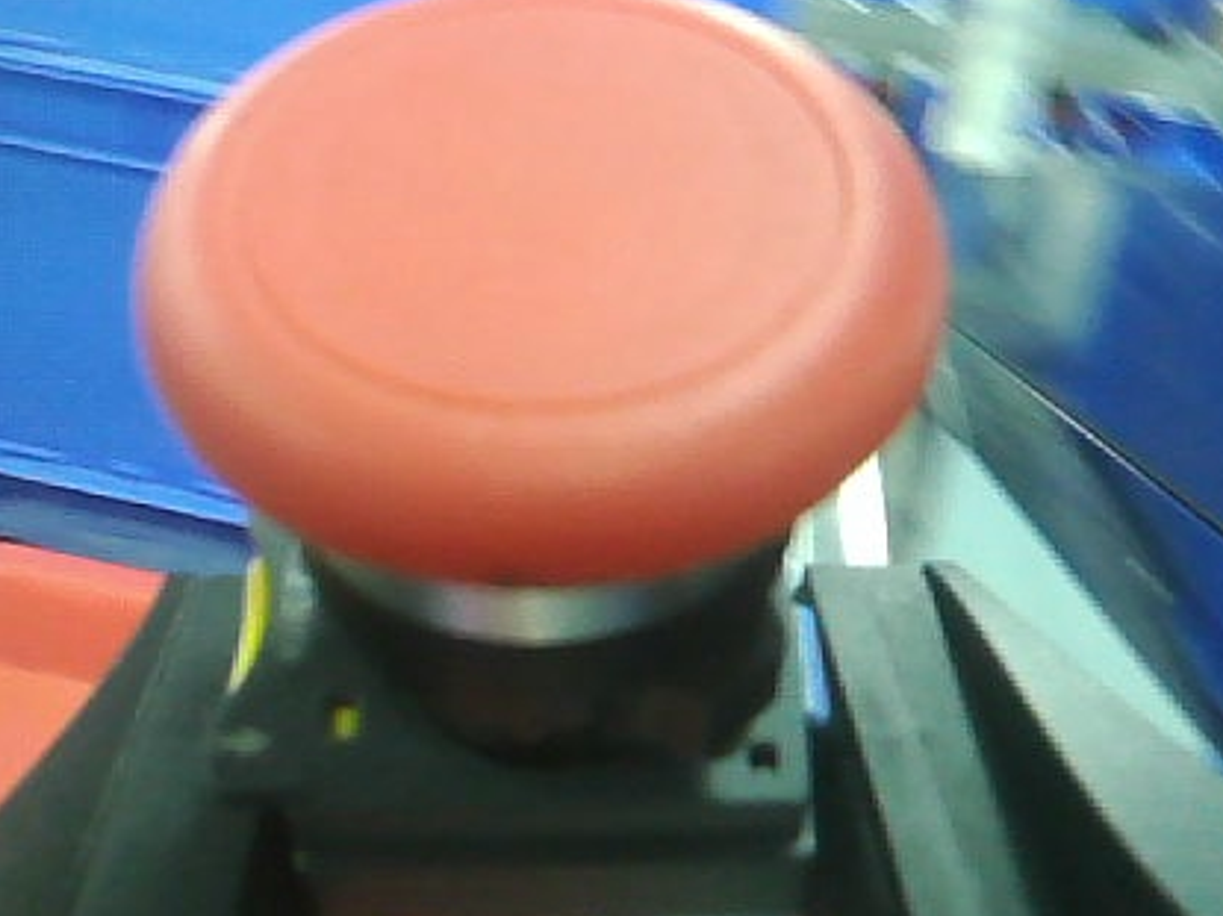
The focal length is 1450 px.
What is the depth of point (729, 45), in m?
0.089
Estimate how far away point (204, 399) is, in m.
0.075
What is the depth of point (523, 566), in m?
0.072
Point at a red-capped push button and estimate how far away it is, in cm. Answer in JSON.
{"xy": [543, 281], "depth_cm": 7.7}
